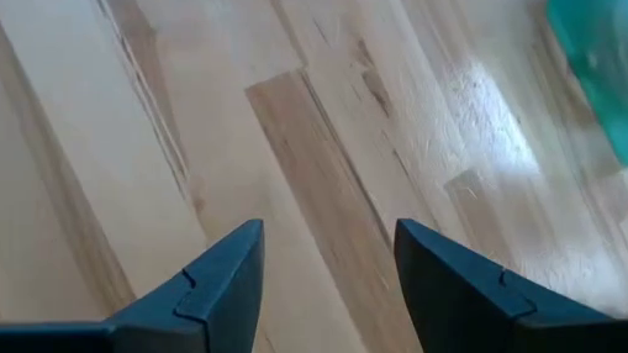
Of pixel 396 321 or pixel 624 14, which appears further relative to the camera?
pixel 624 14

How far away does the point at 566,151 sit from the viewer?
32.7 cm

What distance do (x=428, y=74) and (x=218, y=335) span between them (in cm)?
24.1

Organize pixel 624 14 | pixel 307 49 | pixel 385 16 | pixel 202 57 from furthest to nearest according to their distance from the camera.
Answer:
pixel 624 14 → pixel 385 16 → pixel 307 49 → pixel 202 57

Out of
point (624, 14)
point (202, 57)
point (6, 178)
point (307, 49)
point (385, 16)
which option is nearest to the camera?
point (6, 178)

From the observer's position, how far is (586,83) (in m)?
0.348

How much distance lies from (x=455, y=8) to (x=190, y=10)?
19.4 cm

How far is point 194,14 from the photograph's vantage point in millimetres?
196

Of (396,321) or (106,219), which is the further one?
(396,321)

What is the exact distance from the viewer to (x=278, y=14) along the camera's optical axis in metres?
0.219

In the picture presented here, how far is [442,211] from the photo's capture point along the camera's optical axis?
0.255 meters

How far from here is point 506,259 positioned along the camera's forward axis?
0.275m

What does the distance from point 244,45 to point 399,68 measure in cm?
10.2

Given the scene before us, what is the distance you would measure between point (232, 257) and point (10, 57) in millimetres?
148

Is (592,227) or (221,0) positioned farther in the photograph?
(592,227)

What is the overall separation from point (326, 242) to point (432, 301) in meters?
0.130

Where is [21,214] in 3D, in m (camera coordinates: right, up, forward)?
(-0.115, -0.015, 0.151)

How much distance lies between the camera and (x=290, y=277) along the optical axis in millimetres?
201

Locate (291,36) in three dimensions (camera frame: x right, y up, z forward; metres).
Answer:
(-0.013, 0.078, 0.221)

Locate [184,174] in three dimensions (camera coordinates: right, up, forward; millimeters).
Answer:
(-60, 1, 183)

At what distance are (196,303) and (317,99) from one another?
174mm

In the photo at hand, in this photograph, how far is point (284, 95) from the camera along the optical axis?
213 mm

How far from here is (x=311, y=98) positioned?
22.1 centimetres
